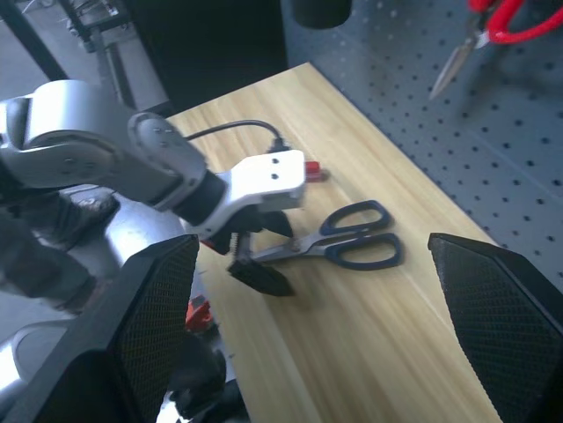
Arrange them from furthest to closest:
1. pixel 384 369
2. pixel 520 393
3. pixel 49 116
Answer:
pixel 384 369 > pixel 49 116 > pixel 520 393

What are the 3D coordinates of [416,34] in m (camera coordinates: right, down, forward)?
(0.136, -0.171, 0.335)

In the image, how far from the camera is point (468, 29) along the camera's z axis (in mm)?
246

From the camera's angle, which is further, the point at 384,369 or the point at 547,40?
the point at 384,369

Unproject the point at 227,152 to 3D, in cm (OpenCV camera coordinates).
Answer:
(-7.0, -8.2, 49.2)

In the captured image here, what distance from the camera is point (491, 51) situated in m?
0.27

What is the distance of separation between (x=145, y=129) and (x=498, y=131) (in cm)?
28.5

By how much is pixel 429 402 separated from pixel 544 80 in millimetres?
256

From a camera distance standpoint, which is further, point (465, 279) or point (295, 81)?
point (295, 81)

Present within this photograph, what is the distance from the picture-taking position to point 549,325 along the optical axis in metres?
0.06

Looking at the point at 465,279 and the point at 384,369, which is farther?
the point at 384,369

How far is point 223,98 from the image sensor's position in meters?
0.58

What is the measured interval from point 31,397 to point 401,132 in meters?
0.44

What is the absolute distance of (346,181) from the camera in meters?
0.43

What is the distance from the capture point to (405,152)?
1.432 feet

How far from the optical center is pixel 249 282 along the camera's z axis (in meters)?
0.31

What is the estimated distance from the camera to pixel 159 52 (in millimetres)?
718

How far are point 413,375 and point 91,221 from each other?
1.27 meters

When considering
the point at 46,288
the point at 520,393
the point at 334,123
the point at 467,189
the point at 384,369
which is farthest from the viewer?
the point at 46,288

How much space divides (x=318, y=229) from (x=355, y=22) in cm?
25.8

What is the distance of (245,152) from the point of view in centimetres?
48.9

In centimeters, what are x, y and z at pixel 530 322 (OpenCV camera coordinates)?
(4.7, 2.1, 6.4)

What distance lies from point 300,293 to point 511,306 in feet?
0.95
